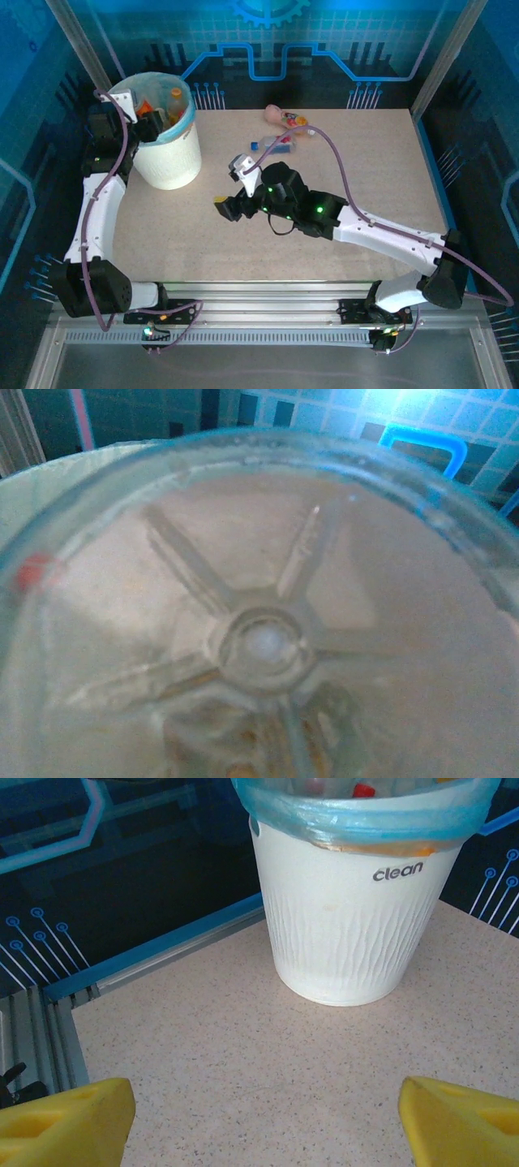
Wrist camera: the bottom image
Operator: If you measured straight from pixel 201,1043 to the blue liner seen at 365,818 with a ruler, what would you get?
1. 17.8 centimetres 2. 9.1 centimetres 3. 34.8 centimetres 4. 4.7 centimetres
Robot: 3.
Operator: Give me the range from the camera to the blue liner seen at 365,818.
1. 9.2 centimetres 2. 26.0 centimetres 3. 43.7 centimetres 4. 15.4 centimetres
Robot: 2.
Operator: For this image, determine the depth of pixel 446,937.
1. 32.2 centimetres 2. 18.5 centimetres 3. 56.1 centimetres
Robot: 3.
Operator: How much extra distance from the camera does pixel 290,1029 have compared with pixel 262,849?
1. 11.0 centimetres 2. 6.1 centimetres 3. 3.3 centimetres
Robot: 1.
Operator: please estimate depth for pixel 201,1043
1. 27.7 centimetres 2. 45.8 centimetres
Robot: 2.
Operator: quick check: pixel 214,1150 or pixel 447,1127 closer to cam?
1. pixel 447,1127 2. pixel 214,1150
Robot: 1.
